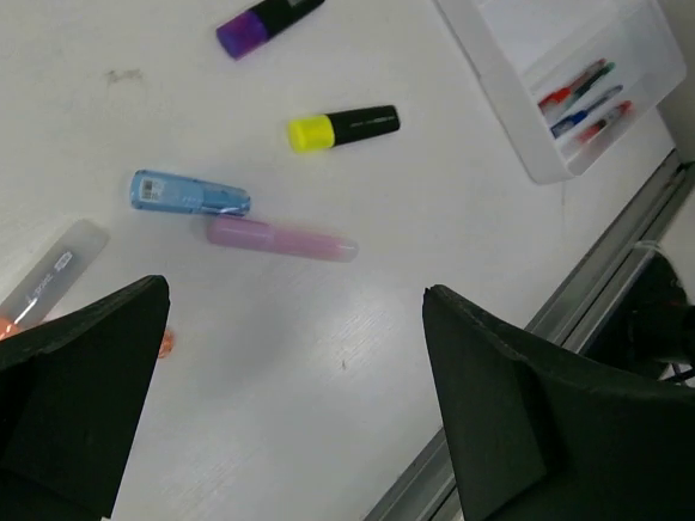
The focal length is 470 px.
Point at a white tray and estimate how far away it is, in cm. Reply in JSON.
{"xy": [534, 13], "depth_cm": 51.2}
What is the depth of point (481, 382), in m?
0.10
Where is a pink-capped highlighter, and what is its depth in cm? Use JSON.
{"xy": [236, 233], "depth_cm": 33.7}
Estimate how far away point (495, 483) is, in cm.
9.0
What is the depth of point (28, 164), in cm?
30.1
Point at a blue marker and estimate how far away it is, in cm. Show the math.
Position in the image: (157, 191)
Edge pixels: (130, 187), (248, 207)
Size in the image = sqrt((248 - 130)^2 + (207 - 187)^2) = 120 px
True size ≈ 8.3 cm
Depth = focal length * true size / size in the image = 470 * 8.3 / 120 = 32.5 cm
